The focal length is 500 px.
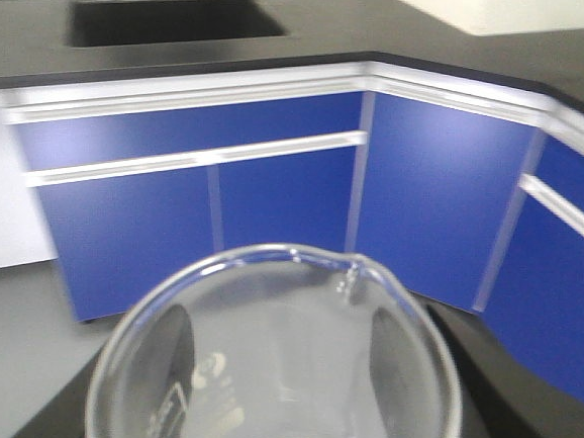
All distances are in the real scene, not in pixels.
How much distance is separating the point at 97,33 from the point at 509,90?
3.544 feet

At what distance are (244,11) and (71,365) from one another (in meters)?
1.090

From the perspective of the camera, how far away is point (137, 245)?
1.239 meters

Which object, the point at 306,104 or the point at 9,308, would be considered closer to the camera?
the point at 306,104

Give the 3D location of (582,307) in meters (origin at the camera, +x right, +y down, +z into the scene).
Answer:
(0.591, 0.179, 1.040)

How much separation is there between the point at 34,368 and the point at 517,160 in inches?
50.24

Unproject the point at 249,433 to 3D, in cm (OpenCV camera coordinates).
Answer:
(-1.0, 4.8, 11.4)

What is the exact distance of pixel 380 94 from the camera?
1174 mm

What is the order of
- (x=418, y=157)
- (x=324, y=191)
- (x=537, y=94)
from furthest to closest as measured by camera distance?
(x=324, y=191), (x=418, y=157), (x=537, y=94)

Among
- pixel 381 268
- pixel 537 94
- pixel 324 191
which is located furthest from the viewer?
pixel 324 191

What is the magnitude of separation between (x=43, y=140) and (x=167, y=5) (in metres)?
0.608

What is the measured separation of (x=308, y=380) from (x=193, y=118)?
1.030 meters

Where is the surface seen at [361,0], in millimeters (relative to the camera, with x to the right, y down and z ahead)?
(203, -643, 1466)

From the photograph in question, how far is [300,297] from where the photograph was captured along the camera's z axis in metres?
0.118

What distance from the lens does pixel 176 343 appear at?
10.7cm

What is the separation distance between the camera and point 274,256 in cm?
11.6

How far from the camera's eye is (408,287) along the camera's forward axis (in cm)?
144.8

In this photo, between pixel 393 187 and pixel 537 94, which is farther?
pixel 393 187

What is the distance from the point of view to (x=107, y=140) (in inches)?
41.63

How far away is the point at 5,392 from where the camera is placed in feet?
4.040

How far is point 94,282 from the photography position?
126.4cm

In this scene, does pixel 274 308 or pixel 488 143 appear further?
pixel 488 143

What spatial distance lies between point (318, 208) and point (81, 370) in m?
1.270
